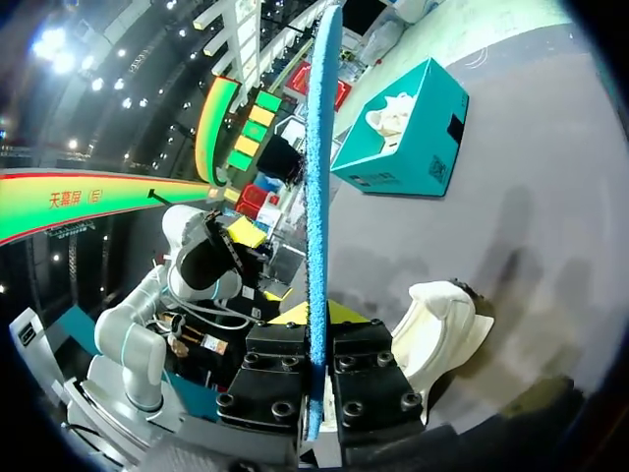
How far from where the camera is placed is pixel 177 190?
6501 mm

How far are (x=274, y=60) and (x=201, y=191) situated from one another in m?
6.129

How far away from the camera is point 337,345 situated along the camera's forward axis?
0.240 ft

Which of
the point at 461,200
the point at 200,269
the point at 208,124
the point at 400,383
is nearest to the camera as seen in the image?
the point at 400,383

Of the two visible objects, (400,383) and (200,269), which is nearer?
(400,383)

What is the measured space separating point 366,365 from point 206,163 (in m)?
8.082

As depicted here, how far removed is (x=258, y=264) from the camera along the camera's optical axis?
1.014 ft

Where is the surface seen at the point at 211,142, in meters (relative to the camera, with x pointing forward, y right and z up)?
(6.339, -3.835, 3.012)

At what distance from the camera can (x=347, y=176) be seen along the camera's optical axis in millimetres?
594

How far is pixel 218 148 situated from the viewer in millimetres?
6728

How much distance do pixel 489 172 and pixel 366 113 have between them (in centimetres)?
51.4

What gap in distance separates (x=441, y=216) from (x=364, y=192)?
0.371 m

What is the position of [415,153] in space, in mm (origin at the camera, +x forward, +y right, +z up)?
(314, 164, 123)

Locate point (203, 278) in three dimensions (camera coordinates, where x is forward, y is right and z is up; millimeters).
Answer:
(264, -167, -76)

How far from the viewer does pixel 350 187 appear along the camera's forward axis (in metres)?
0.825

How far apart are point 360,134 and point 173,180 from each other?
8.016 m

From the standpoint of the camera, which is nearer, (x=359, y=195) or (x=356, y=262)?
(x=356, y=262)

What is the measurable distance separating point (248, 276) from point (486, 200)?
1.304 feet

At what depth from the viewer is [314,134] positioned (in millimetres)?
61

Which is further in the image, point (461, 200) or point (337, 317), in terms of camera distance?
point (461, 200)

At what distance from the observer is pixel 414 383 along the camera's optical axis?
0.521 ft

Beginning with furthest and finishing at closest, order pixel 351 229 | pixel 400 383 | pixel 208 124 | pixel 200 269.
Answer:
1. pixel 208 124
2. pixel 351 229
3. pixel 200 269
4. pixel 400 383

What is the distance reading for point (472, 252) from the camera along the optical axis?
24.8 centimetres
